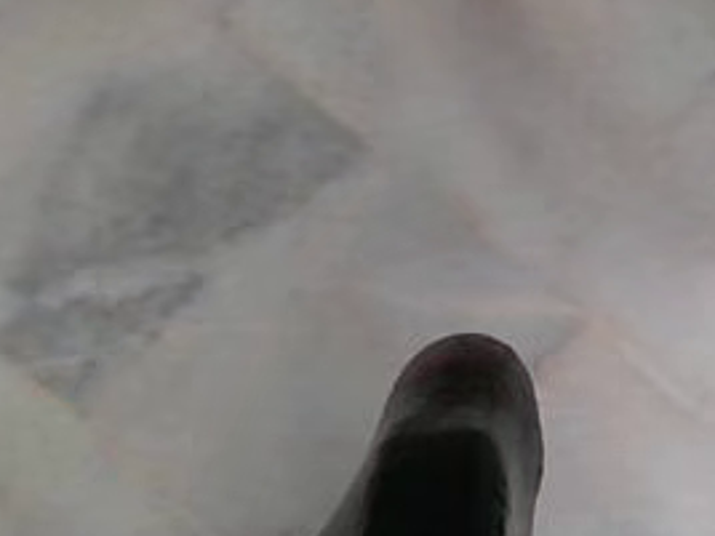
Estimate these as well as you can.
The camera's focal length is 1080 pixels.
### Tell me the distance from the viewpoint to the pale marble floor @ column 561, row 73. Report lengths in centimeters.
The depth is 69.2 centimeters.

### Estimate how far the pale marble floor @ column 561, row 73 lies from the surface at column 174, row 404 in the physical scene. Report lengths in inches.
I'd say 12.7 inches.

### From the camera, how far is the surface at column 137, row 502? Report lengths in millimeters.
It's 684 millimeters away.

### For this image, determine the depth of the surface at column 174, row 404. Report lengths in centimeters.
The surface at column 174, row 404 sits about 69.3 centimeters away.

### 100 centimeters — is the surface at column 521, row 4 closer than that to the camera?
Yep.

